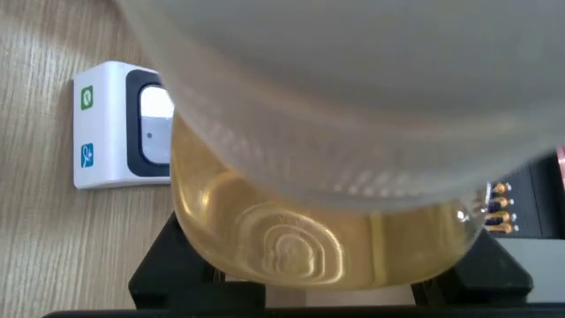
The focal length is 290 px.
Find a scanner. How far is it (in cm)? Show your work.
Location: (119, 124)
Endpoints: (123, 63), (123, 185)
Span in pixels = 185 - 63 = 122 px
Physical span ~ 9.3 cm
Distance = focal length * physical span / span in pixels = 290 * 9.3 / 122 = 22.1 cm
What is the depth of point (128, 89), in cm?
21.7
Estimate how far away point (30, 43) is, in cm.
21.7
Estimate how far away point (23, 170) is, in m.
0.20
